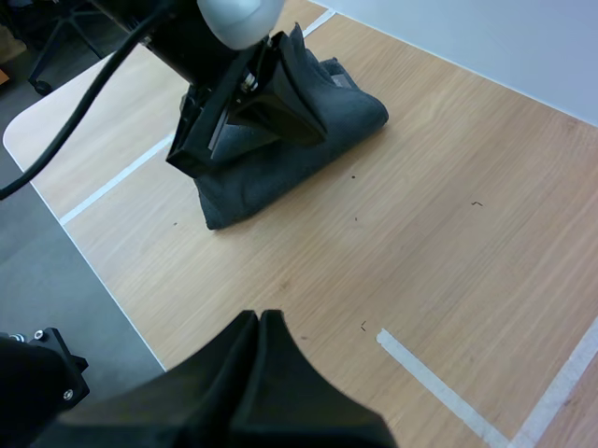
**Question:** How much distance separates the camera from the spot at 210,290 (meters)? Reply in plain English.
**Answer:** The spot at 210,290 appears at a camera distance of 0.332 meters.

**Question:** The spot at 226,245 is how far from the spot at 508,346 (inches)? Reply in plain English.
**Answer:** The segment joining the spot at 508,346 and the spot at 226,245 has a length of 10.1 inches.

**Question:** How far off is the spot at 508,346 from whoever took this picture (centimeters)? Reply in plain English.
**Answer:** Looking through the camera, the spot at 508,346 is about 27.4 centimeters away.

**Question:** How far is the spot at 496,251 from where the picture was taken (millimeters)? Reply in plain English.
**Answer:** From where the picture was taken, the spot at 496,251 is about 311 millimeters away.

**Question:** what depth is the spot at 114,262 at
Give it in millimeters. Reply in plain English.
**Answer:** From the viewpoint of this photo, the spot at 114,262 is 360 millimeters away.

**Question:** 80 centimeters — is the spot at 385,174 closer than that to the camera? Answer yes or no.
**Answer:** yes

